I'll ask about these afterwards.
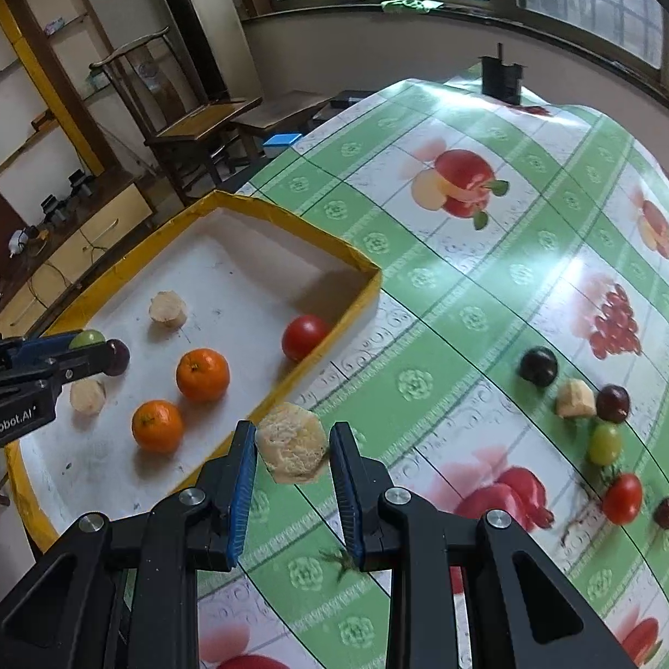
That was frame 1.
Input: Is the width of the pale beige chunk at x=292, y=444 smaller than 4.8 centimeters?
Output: Yes.
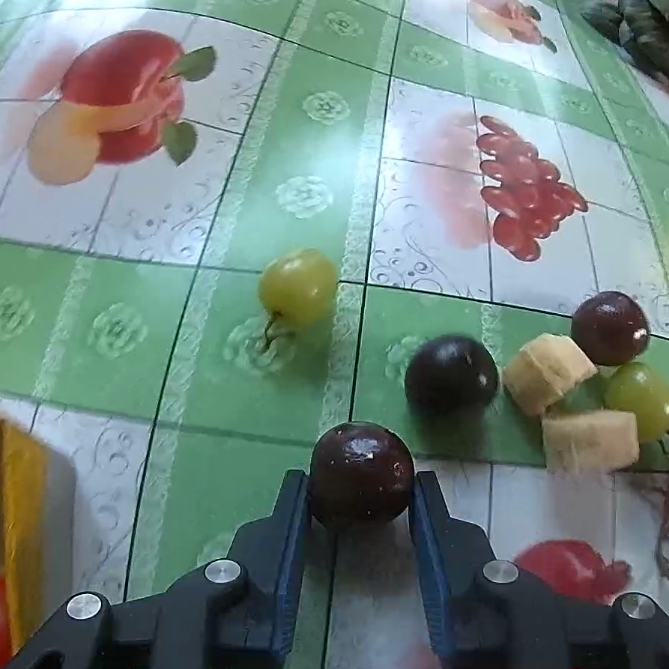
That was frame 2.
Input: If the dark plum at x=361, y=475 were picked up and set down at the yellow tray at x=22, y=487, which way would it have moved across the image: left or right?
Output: Left.
